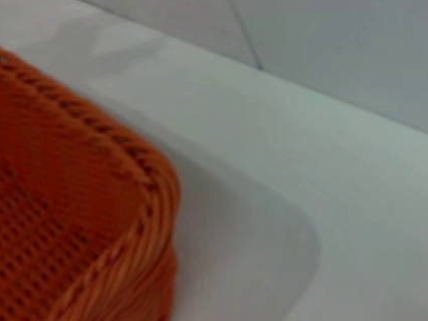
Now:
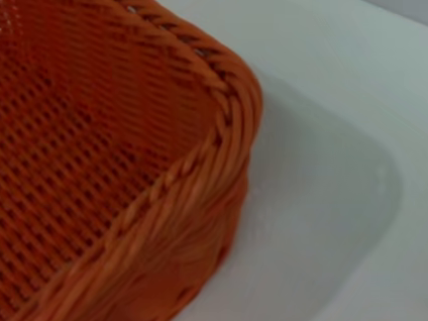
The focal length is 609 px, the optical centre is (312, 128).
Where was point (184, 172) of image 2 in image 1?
[112, 258]
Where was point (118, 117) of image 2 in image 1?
[71, 204]
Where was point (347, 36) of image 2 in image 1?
[277, 117]
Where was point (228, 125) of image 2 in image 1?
[150, 215]
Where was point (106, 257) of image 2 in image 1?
out of view
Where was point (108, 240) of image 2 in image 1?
out of view
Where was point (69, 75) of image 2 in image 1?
[27, 167]
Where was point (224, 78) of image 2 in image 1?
[149, 173]
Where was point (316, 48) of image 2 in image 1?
[250, 129]
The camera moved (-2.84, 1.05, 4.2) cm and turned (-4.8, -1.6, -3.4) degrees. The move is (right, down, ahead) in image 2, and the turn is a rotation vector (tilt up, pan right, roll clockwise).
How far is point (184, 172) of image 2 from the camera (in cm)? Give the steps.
Match in image 1: (112, 258)
Lens distortion: small
Corrected for the turn = (112, 258) rotated by (4.8, 1.6, 3.4) degrees = (128, 193)
Parallax in x = 128 − 184 = -56 px
Pixels from centre = 128 − 312 = -184 px
Depth = (focal length × move right − pixels from centre × move ahead) ÷ parallax = (609 × (-2.84) − (-184) × 4.2) ÷ (-56) = (-1729.56 − (-772.8)) ÷ (-56) = -956.76 ÷ (-56) = 17.1 cm
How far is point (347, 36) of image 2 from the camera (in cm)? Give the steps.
Match in image 1: (277, 117)
Lens distortion: small
Corrected for the turn = (277, 117) rotated by (4.8, 1.6, 3.4) degrees = (296, 64)
Parallax in x = 296 − 347 = -51 px
Pixels from centre = 296 − 312 = -16 px
Depth = (focal length × move right − pixels from centre × move ahead) ÷ parallax = (609 × (-2.84) − (-16) × 4.2) ÷ (-51) = (-1729.56 − (-67.2)) ÷ (-51) = -1662.36 ÷ (-51) = 32.6 cm
